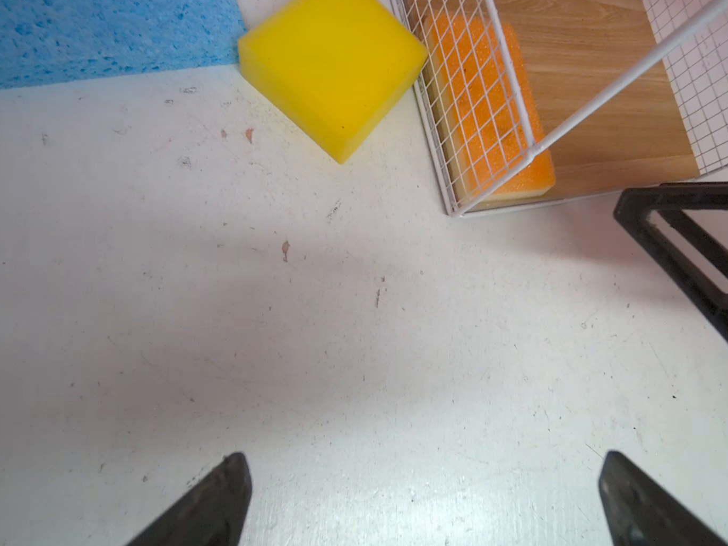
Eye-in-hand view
Input: Which one is less deep in the scene, the spot at pixel (651,424) or the spot at pixel (216,99)?
(a) the spot at pixel (651,424)
(b) the spot at pixel (216,99)
Output: (b)
Input: In this image, which is closer: the spot at pixel (407,95) or the spot at pixel (367,50)?
(a) the spot at pixel (367,50)
(b) the spot at pixel (407,95)
Output: (a)
Input: What's the straight distance from the spot at pixel (216,99) over to the spot at pixel (146,27)?
(a) 5.8 cm
(b) 3.9 cm
Output: (b)
Input: What is the distance between the camera and the spot at pixel (83,148)?
(a) 19.0 cm
(b) 32.2 cm
Output: (a)
